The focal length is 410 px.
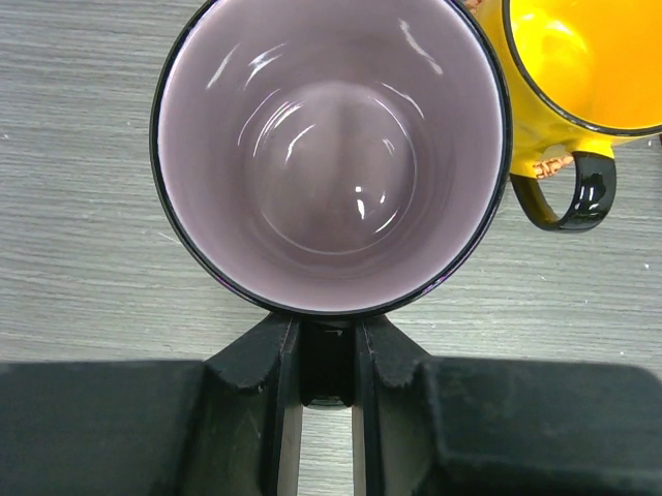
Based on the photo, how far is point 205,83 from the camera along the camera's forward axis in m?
0.107

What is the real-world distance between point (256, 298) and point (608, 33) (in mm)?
208

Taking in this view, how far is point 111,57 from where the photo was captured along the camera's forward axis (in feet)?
0.736

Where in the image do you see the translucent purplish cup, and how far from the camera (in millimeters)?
(331, 155), 138 millimeters

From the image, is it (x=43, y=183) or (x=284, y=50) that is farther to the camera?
(x=43, y=183)

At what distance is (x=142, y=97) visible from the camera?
226 mm

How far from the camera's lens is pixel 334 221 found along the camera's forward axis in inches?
5.53

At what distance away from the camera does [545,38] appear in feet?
0.674

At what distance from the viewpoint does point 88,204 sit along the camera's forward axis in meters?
0.228

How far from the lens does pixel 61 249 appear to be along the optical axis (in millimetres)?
230

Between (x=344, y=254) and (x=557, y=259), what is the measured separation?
15.6cm

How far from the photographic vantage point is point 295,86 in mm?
129

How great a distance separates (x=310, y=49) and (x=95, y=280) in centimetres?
18.7

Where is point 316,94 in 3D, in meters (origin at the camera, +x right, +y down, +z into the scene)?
(-0.005, -0.051, 0.132)

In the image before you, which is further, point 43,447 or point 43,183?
point 43,183

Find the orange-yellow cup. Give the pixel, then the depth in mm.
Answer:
(579, 62), 208 mm

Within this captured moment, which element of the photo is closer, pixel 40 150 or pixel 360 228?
pixel 360 228

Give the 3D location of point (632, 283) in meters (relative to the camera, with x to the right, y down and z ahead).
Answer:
(0.175, 0.020, 0.233)

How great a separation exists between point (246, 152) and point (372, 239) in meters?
0.051
